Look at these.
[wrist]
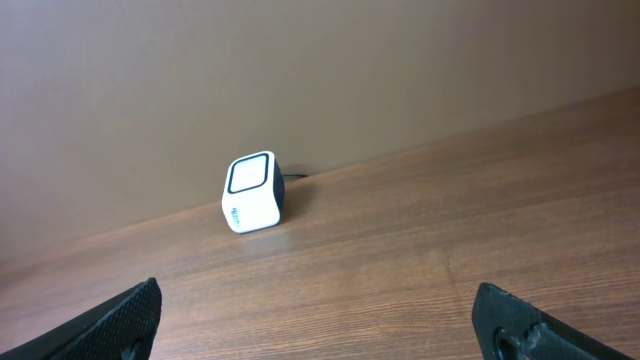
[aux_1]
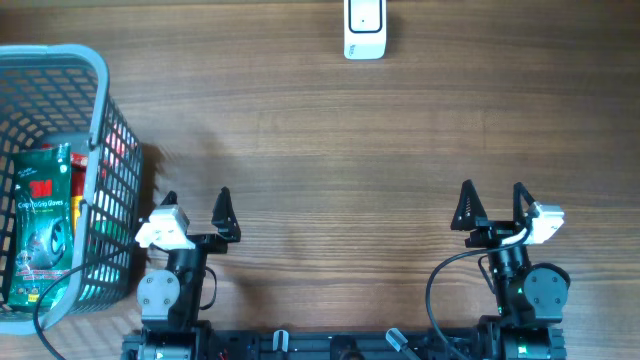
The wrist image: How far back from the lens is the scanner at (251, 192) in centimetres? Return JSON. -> {"value_cm": 50.6}
